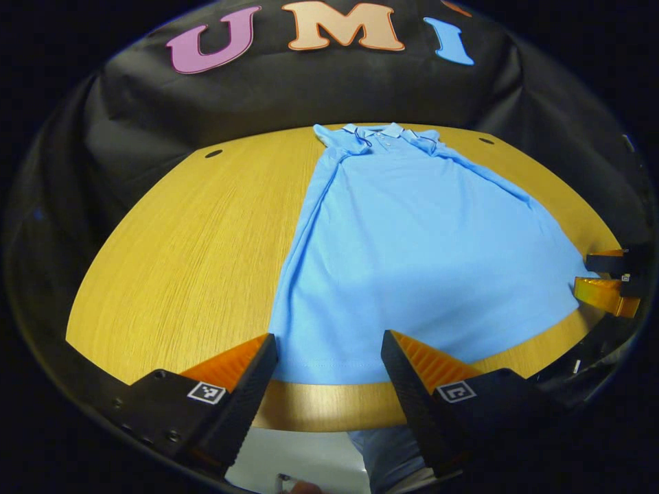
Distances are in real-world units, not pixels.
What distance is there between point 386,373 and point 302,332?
0.070 metres

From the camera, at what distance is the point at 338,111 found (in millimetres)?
554

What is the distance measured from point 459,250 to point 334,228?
13.1 cm

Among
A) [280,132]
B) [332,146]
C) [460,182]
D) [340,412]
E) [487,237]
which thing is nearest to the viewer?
[340,412]

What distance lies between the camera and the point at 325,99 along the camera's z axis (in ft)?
1.691

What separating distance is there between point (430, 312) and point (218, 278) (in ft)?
0.631

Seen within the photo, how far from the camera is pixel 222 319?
0.160m

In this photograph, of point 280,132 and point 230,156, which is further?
point 280,132

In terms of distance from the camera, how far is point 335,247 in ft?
0.683

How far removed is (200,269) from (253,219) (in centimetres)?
9.4

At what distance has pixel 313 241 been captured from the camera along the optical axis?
0.216m

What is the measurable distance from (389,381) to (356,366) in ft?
0.087

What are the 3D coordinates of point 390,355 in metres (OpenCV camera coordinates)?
(0.039, 0.079, 0.121)

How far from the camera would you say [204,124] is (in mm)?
512

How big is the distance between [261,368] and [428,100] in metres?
0.823

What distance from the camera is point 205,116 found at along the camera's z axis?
0.488 meters

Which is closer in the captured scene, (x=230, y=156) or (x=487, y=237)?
(x=487, y=237)

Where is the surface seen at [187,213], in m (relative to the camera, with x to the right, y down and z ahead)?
(-0.224, -0.062, 0.290)

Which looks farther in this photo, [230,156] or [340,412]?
[230,156]

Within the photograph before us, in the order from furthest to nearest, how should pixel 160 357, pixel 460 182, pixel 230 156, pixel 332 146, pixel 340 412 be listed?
pixel 230 156
pixel 332 146
pixel 460 182
pixel 160 357
pixel 340 412

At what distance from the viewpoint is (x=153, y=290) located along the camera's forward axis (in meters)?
0.184

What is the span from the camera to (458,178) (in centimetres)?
29.4

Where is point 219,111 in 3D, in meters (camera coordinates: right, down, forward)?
(-0.337, -0.474, 0.486)
